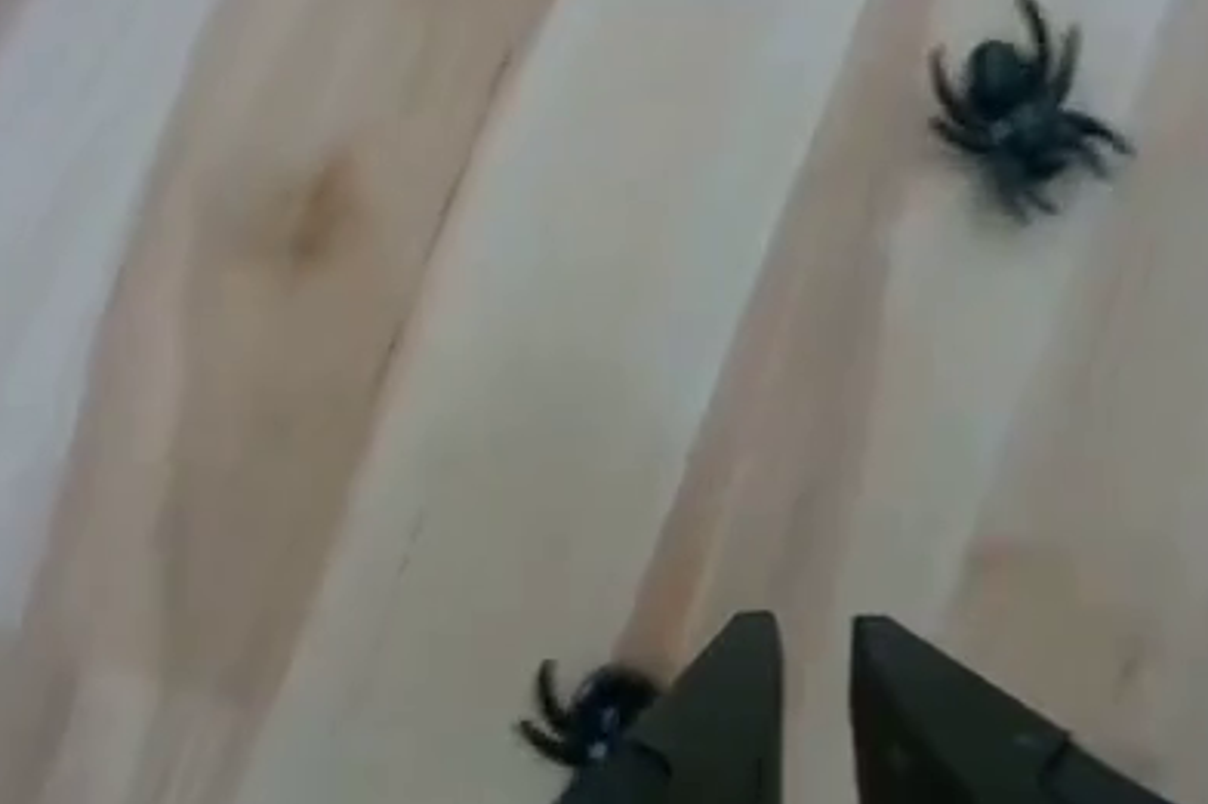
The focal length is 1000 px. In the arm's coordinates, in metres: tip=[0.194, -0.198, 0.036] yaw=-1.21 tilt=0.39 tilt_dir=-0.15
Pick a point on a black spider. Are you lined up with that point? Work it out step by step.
Black spider: at (583, 722)
Going straight down, the gripper lands at: (739, 606)
Offset right in the image ≈ -0.023 m
Offset up in the image ≈ -0.017 m
Image right, in the arm's axes = (cos(yaw), sin(yaw)) = (cos(-1.21), sin(-1.21)) = (0.353, -0.936)
Image up, in the arm's axes = (-sin(yaw), cos(yaw)) = (0.936, 0.353)
Move = offset right × image right + offset up × image up = -0.023 × (0.353, -0.936) + (-0.017) × (0.936, 0.353) = (-0.024, 0.016) m
Goal = tip + move = (0.194, -0.198) + (-0.024, 0.016) = (0.170, -0.182) m
Length of the move = √((-0.024)² + 0.016²) = 0.029 m
Lined up (within 0.02 m)? 0.029 ≥ 0.02, so no
